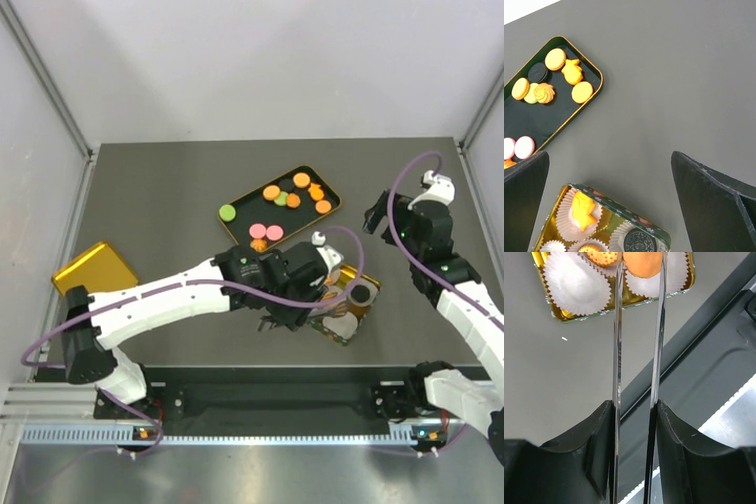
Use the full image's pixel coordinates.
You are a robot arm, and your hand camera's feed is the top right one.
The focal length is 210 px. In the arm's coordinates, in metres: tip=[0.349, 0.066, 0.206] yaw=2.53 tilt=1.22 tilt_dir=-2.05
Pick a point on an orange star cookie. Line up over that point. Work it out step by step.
Orange star cookie: at (584, 210)
Where the gripper would land: (652, 178)
Offset right in the image ≈ -0.105 m
Offset up in the image ≈ -0.048 m
Image right, in the arm's axes = (cos(yaw), sin(yaw)) = (cos(2.53), sin(2.53)) = (-0.819, 0.574)
Image up, in the arm's axes = (-sin(yaw), cos(yaw)) = (-0.574, -0.819)
Move = offset right × image right + offset up × image up = -0.105 × (-0.819, 0.574) + (-0.048) × (-0.574, -0.819) = (0.114, -0.021) m
New position = tip + move = (0.349, 0.066) + (0.114, -0.021) = (0.463, 0.045) m
Length of the move = √(0.114² + (-0.021)²) = 0.116 m
Lined up before moving (within 0.02 m)? 0.116 ≥ 0.02, so no
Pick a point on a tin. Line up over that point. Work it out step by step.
Tin: at (604, 220)
Where the gripper would land: (652, 178)
Offset right in the image ≈ -0.074 m
Offset up in the image ≈ -0.063 m
Image right, in the arm's axes = (cos(yaw), sin(yaw)) = (cos(2.53), sin(2.53)) = (-0.819, 0.574)
Image up, in the arm's axes = (-sin(yaw), cos(yaw)) = (-0.574, -0.819)
Move = offset right × image right + offset up × image up = -0.074 × (-0.819, 0.574) + (-0.063) × (-0.574, -0.819) = (0.097, 0.009) m
New position = tip + move = (0.349, 0.066) + (0.097, 0.009) = (0.446, 0.075) m
Length of the move = √(0.097² + 0.009²) = 0.097 m
Lined up before moving (within 0.02 m)? 0.097 ≥ 0.02, so no
